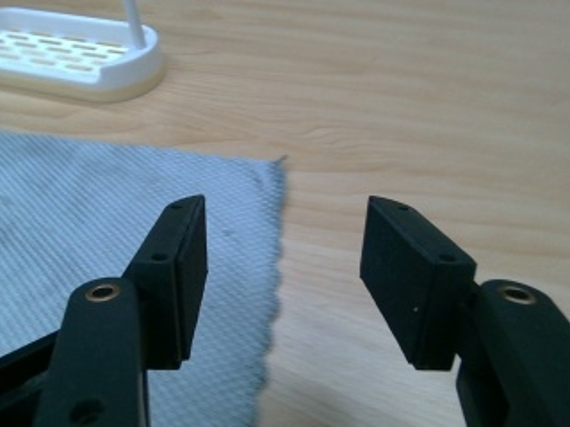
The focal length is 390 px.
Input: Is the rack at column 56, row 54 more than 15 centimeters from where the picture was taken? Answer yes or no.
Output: yes
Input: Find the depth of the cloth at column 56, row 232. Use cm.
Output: 17.0 centimeters.
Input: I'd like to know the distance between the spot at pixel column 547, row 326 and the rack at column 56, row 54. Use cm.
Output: That's roughly 31.3 centimeters.
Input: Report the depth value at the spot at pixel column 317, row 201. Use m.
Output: Approximately 0.193 meters.
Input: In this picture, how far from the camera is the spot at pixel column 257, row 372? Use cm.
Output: Its depth is about 13.6 centimeters.
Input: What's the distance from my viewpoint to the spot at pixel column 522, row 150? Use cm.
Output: The spot at pixel column 522, row 150 sits about 22.8 centimeters away.
